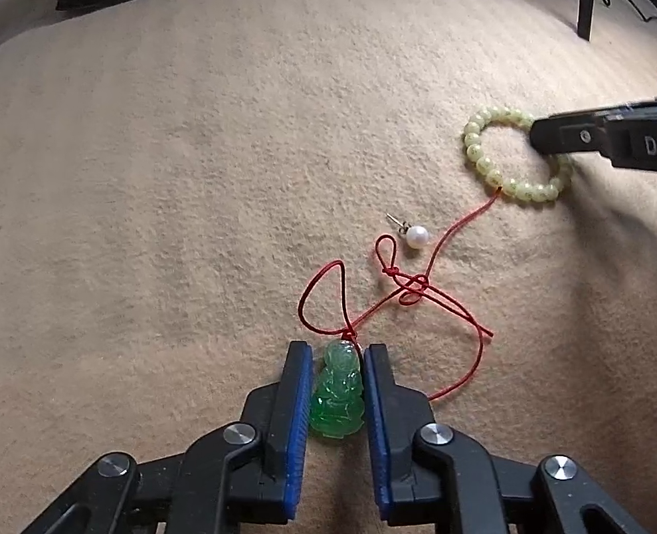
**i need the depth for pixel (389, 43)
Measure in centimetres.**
20.7

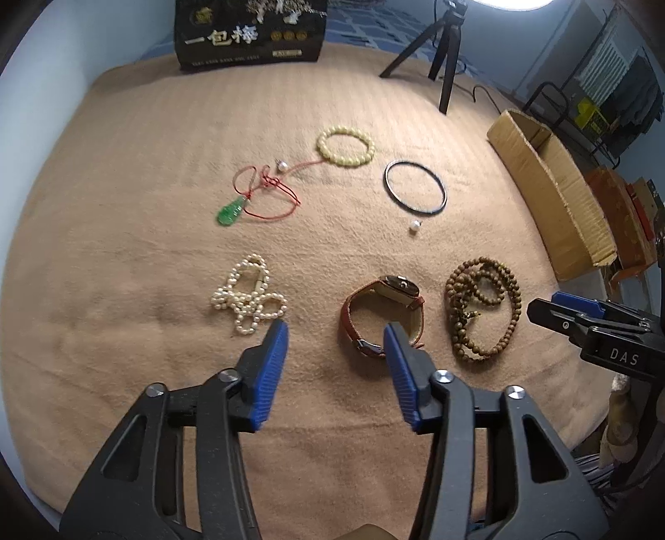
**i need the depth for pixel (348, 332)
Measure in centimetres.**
17.1

